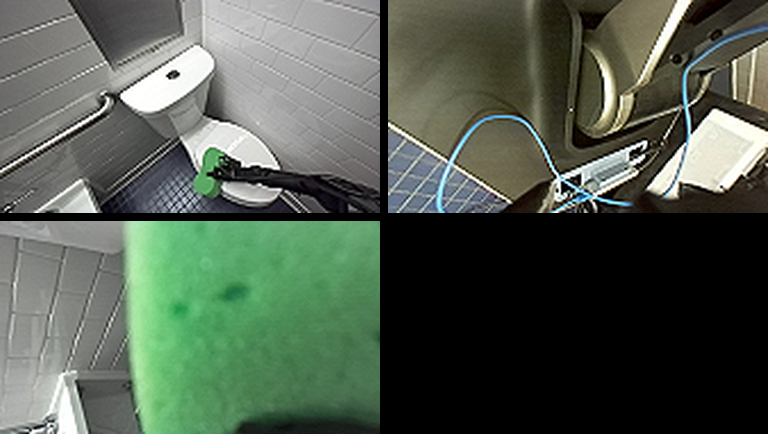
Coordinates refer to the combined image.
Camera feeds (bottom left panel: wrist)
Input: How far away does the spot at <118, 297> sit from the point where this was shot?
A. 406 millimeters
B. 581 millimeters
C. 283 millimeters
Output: B. 581 millimeters
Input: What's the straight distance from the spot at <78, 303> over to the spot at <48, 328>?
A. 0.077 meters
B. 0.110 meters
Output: B. 0.110 meters
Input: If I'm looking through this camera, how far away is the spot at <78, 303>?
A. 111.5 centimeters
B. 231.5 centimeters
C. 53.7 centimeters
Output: C. 53.7 centimeters
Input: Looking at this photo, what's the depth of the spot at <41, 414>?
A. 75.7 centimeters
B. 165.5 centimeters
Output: A. 75.7 centimeters
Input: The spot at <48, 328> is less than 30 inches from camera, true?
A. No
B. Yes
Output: B. Yes
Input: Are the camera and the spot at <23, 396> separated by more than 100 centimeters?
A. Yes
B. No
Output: B. No
